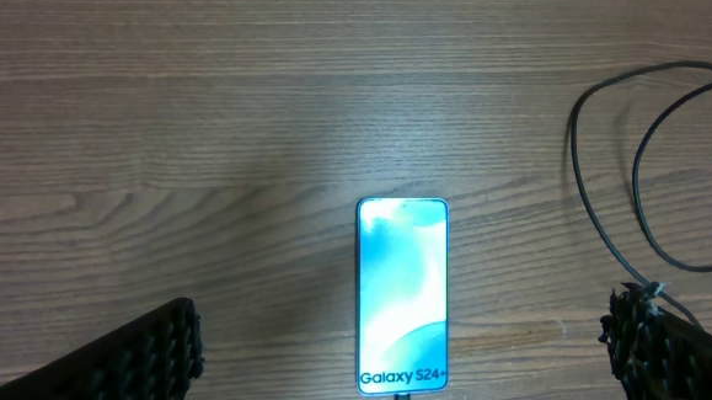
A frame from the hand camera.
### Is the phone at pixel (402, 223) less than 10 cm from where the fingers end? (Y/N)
N.

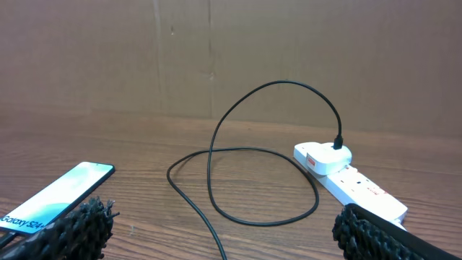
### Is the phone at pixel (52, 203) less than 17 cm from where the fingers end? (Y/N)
N.

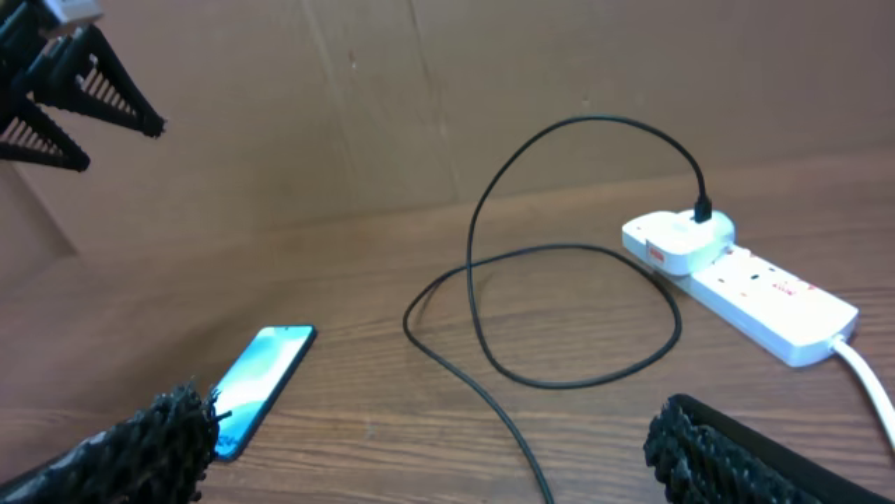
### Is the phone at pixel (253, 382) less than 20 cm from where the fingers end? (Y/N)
N.

